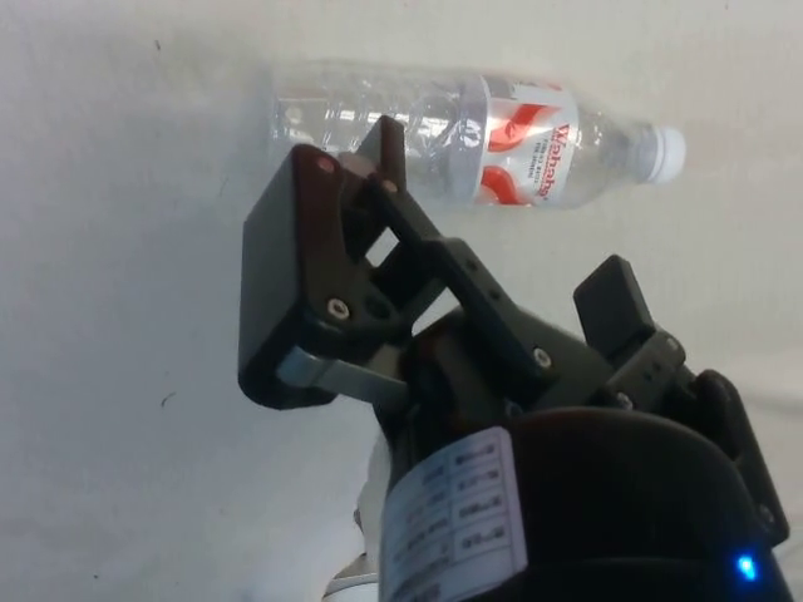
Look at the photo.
(1) What's the actual width across the red-and-white label located at (531,143)?
A) 4.6cm B) 7.0cm C) 3.0cm D) 10.6cm
Solution: A) 4.6cm
(2) Kindly provide the distance between the bottle located at (489,138) and the red-and-white label located at (531,143).
A) 4.2cm B) 2.2cm
Solution: B) 2.2cm
(3) Depth to the bottle, please.
A) 38.1cm B) 146.8cm C) 74.8cm D) 19.4cm
Solution: A) 38.1cm
(4) Camera distance of the red-and-white label located at (531,143)?
A) 80.6cm B) 38.6cm C) 351.2cm D) 168.3cm
Solution: B) 38.6cm
